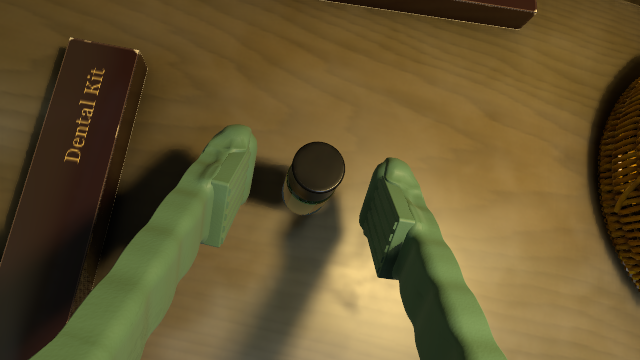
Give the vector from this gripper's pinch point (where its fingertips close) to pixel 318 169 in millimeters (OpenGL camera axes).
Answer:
(3, 4, 5)

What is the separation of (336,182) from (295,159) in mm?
18

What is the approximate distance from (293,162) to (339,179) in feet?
0.063

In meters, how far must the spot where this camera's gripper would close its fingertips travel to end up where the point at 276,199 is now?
0.047

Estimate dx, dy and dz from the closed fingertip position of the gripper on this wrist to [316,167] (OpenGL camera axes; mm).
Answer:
(2, 5, 5)

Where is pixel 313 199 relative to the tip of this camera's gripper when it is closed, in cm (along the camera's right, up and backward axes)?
(0.1, -0.8, -0.5)

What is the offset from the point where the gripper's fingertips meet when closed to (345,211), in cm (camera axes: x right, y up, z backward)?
(1.7, -1.6, -4.7)

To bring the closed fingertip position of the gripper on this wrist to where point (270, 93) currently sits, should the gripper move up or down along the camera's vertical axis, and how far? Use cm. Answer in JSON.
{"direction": "up", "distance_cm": 4.6}

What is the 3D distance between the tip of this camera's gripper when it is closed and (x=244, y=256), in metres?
0.059

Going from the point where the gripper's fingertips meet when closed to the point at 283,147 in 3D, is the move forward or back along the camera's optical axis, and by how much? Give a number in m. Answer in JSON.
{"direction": "forward", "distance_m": 0.050}

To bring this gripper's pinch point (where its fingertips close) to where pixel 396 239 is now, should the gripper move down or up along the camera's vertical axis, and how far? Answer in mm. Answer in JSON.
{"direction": "down", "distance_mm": 19}

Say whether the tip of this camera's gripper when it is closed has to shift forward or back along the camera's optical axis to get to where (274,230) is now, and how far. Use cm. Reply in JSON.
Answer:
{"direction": "forward", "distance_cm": 3.9}

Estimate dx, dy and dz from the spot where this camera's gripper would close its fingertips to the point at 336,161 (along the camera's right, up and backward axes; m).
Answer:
(0.010, 0.007, 0.003)

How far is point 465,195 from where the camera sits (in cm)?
23.5

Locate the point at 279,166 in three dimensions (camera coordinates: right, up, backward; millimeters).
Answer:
(-21, 7, -224)

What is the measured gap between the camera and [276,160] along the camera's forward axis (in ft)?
0.735

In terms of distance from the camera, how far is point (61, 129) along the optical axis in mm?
194

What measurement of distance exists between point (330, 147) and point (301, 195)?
0.078ft

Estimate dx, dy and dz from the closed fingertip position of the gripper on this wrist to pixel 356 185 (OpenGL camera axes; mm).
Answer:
(23, -3, -51)

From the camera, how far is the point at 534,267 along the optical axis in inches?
9.11
